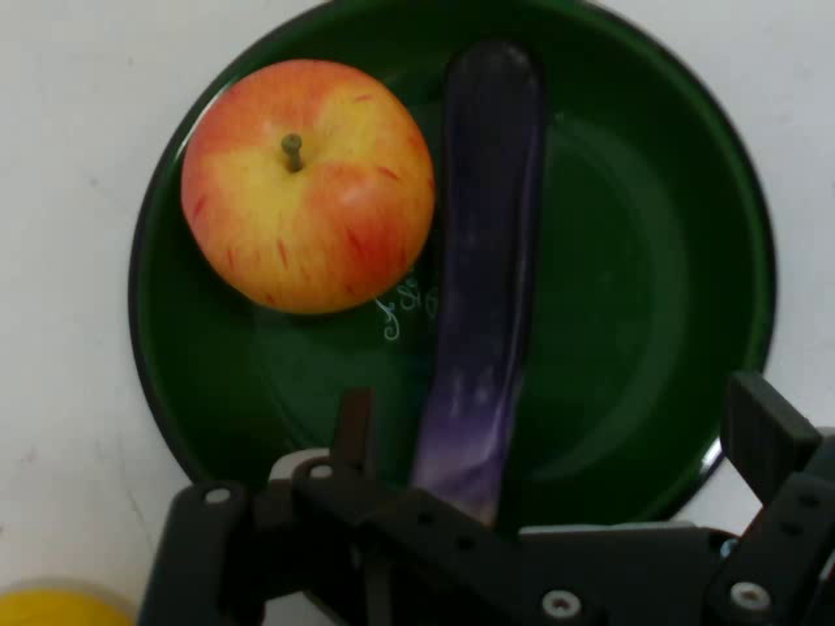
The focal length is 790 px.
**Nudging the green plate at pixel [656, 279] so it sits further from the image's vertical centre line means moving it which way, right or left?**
Right

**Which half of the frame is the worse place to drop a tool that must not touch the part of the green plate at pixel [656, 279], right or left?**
Right

